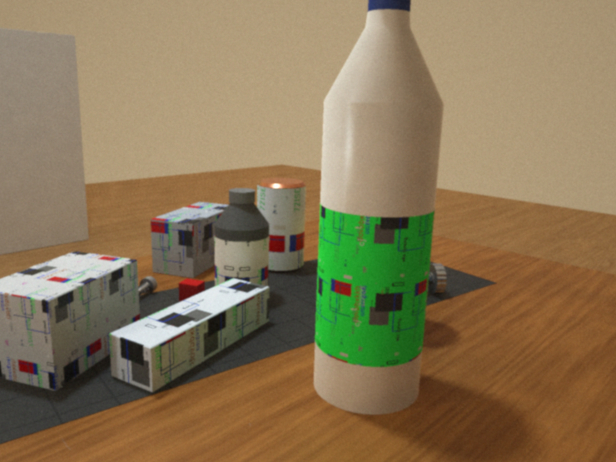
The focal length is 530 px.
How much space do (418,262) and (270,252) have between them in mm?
350

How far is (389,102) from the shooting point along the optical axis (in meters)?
0.353

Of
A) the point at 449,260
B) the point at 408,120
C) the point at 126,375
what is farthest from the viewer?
the point at 449,260

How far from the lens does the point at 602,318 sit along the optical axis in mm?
609

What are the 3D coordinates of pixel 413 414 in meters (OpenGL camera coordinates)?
(0.081, -0.141, -0.412)

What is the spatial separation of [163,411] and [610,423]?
34.0 centimetres

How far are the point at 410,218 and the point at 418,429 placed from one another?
0.511 ft

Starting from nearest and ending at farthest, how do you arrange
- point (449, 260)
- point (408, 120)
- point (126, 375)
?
point (408, 120) → point (126, 375) → point (449, 260)

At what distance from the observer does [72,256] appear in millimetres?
513

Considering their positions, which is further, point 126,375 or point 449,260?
point 449,260

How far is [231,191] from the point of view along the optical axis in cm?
59.6

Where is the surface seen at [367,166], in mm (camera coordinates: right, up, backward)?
(41, 45, -365)

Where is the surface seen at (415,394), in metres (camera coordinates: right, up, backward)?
(0.086, -0.131, -0.429)

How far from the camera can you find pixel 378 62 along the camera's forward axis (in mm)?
361

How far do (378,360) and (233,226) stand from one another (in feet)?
0.822

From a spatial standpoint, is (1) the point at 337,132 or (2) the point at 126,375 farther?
(2) the point at 126,375

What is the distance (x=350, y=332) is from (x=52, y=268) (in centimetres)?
27.7

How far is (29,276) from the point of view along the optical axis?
455mm

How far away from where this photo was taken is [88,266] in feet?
1.594

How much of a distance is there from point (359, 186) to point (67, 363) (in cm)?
27.8

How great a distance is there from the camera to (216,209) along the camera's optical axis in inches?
30.03

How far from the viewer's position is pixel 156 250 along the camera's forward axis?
0.702 metres
